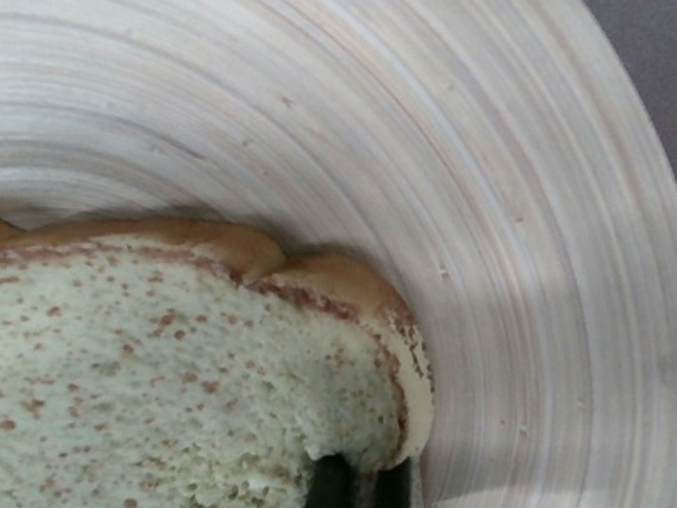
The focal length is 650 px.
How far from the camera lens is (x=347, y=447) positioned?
0.145 meters

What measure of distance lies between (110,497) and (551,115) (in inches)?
5.15

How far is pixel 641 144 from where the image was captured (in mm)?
112

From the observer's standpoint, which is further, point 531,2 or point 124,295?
point 124,295

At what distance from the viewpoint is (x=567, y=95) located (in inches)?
4.45

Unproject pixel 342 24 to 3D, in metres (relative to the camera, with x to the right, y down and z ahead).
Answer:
(0.001, -0.044, 0.123)

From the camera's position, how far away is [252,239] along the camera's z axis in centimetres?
14.4

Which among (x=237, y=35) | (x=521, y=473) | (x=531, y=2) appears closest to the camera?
(x=531, y=2)

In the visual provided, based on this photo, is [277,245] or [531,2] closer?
[531,2]

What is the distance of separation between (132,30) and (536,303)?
3.96 inches

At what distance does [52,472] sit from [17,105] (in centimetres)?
8.3

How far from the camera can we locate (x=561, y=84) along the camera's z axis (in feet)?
0.369

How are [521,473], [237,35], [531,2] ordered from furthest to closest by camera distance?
[521,473]
[237,35]
[531,2]

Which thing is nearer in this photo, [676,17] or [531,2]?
[531,2]

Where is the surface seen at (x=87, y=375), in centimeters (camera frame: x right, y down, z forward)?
(-5.5, 2.7, 14.7)

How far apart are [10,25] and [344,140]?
0.233ft

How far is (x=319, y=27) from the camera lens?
0.125 meters

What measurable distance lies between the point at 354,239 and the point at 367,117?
0.029 meters

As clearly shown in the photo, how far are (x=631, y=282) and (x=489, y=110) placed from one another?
45mm

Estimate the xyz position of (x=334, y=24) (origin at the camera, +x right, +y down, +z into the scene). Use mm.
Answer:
(-1, -44, 123)

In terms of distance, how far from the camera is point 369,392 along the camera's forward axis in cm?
14.1

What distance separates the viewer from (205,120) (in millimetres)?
143

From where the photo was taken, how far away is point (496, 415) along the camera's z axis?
151mm
